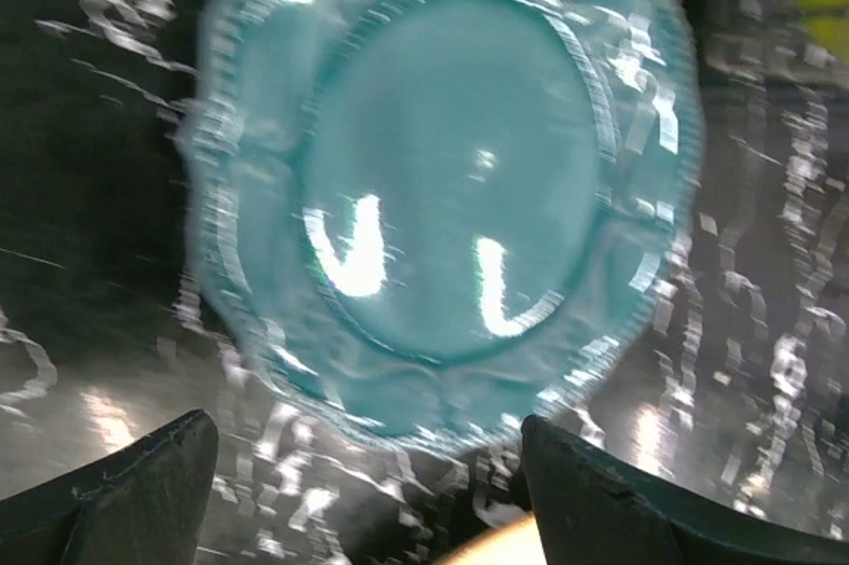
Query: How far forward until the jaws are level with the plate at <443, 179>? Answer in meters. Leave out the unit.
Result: 0.105
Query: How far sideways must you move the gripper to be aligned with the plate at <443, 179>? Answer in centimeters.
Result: 2.5 to the right
